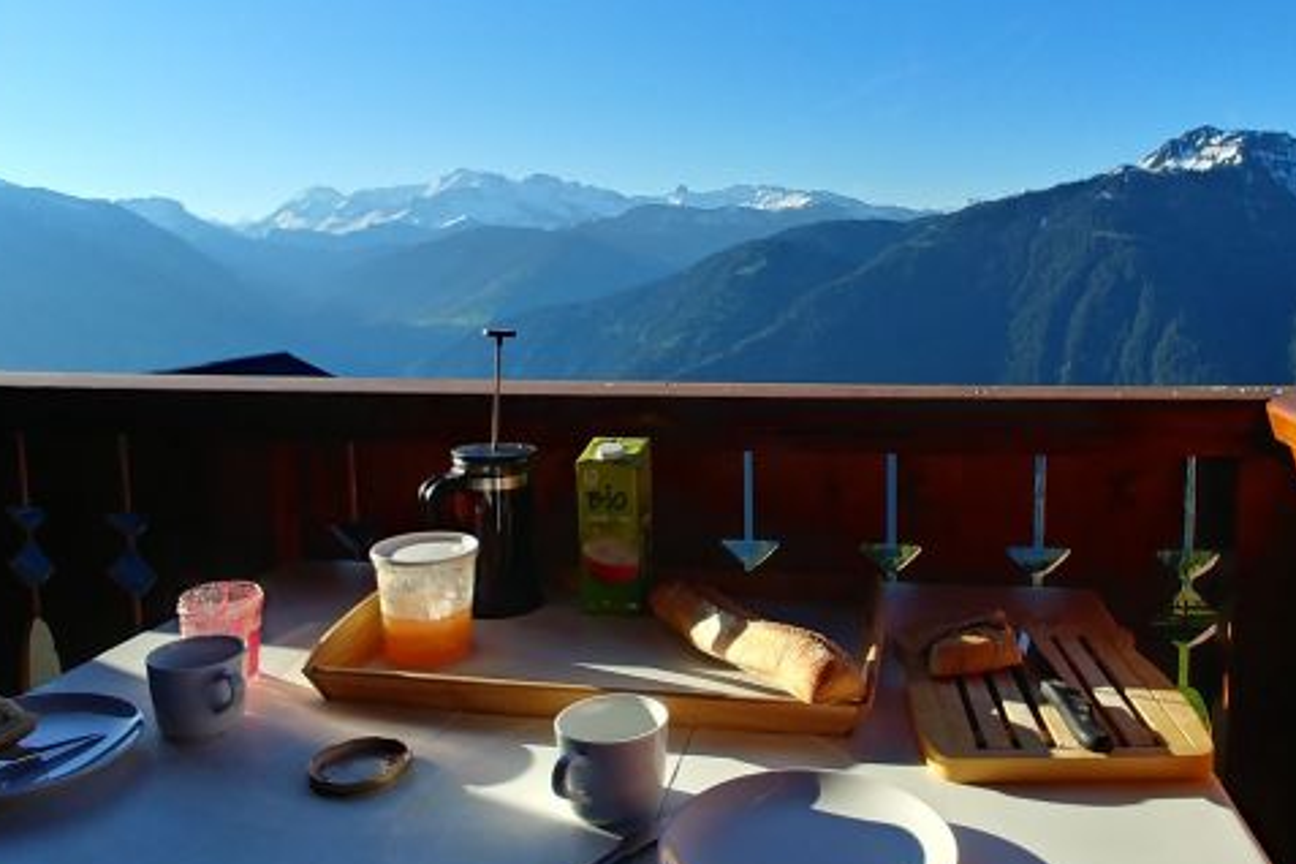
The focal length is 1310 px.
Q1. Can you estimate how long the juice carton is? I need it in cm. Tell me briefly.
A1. About 17.9cm.

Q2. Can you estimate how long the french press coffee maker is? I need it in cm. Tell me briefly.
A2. About 29.2cm.

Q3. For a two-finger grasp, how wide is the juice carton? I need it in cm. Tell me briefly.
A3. The juice carton: about 7.5cm.

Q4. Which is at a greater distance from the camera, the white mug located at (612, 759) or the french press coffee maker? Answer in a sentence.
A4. That would be the french press coffee maker.

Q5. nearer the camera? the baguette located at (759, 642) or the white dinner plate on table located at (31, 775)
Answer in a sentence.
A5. The white dinner plate on table is the nearer one.

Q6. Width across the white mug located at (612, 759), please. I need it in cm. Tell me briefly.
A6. About 7.5cm.

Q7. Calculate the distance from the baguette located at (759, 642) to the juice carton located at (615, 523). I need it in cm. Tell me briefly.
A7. Roughly 24.9cm in a straight line.

